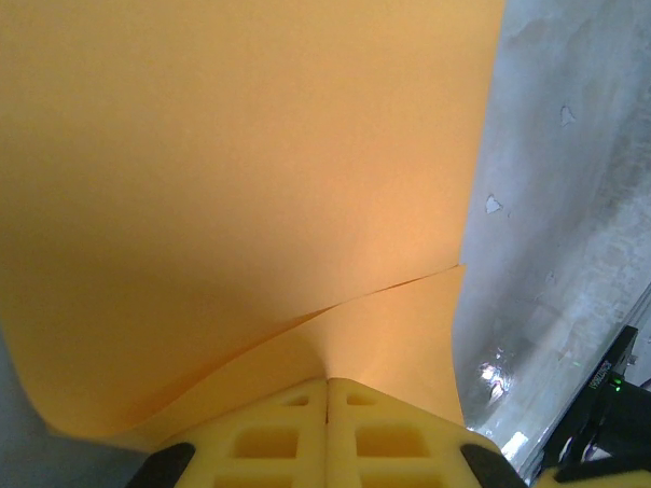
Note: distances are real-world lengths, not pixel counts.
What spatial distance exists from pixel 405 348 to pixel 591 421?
32.6cm

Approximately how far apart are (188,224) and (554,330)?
219 millimetres

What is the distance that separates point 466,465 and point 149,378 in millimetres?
48

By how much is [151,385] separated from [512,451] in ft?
0.774

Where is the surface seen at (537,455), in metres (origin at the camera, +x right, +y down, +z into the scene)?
(0.147, 0.147, 0.292)

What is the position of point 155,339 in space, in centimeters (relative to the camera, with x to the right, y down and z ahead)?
(-2.5, 1.4, 6.2)

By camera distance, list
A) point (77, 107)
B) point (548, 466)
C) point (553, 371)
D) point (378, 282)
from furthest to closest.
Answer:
point (548, 466) → point (553, 371) → point (378, 282) → point (77, 107)

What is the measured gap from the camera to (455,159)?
10.5 centimetres

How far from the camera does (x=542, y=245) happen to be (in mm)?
170

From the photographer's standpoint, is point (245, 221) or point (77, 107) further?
point (245, 221)

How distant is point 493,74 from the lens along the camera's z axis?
107mm

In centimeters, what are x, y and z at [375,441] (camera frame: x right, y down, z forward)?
(0.9, 3.4, 7.3)

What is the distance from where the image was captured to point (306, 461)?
0.060 m

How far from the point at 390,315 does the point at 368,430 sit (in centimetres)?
3.5

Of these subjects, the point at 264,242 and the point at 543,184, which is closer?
the point at 264,242

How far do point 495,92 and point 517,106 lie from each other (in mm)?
15

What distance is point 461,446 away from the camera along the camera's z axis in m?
0.064

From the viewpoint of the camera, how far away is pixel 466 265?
127mm

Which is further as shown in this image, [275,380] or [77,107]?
[275,380]

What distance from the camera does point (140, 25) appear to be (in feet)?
0.160

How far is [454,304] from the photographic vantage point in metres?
0.126

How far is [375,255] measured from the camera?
0.093 metres

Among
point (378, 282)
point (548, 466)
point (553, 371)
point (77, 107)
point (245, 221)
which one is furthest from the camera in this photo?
point (548, 466)
